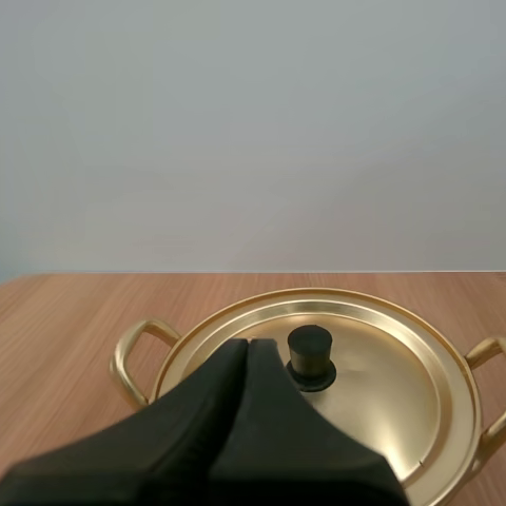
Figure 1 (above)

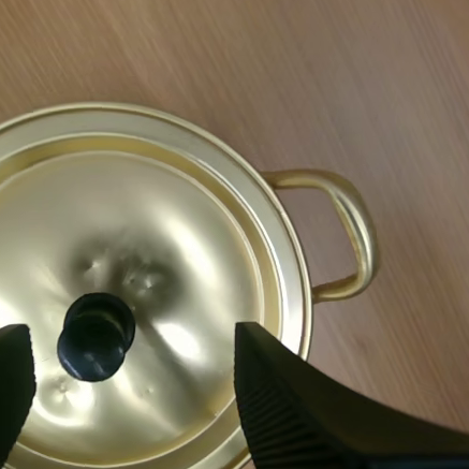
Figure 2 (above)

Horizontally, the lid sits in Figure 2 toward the left.
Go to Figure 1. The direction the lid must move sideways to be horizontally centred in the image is left.
